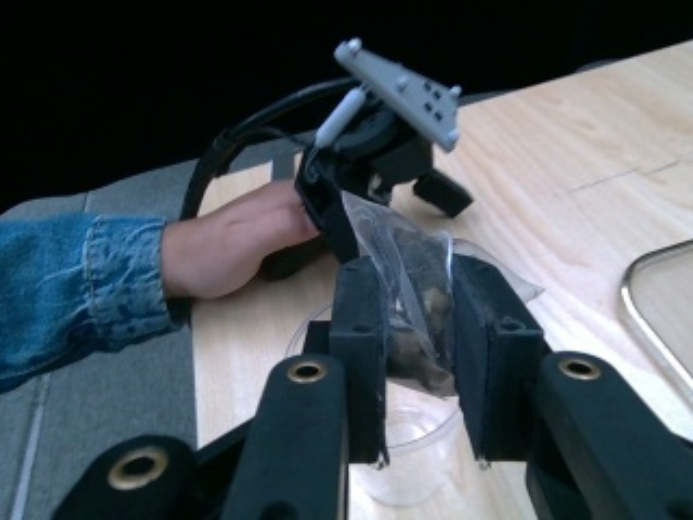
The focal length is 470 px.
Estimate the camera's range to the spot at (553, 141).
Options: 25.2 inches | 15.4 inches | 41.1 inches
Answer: 15.4 inches
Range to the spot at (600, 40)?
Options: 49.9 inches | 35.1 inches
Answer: 49.9 inches
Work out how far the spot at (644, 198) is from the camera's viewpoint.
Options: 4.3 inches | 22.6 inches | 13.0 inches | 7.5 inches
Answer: 13.0 inches
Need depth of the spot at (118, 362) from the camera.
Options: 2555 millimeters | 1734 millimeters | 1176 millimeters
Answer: 1176 millimeters
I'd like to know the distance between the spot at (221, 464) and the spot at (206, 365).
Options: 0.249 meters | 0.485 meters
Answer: 0.249 meters
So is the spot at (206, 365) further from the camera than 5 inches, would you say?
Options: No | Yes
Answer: Yes
